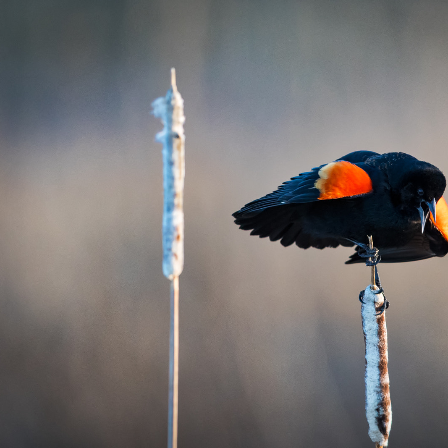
### Depth reading at the red-winged blackbird?
54.1 centimeters.

### Depth reading at point (70,64)?
80.1 centimeters.

### Depth reading at point (406,176)?
52.4 centimeters.

### Depth reading at point (84,74)?
80.6 centimeters.

### Depth reading at point (6,297)?
78.6 centimeters.

### how far away is point (70,64) from the red-winged blackbird at (358,208)
46.3 centimeters.

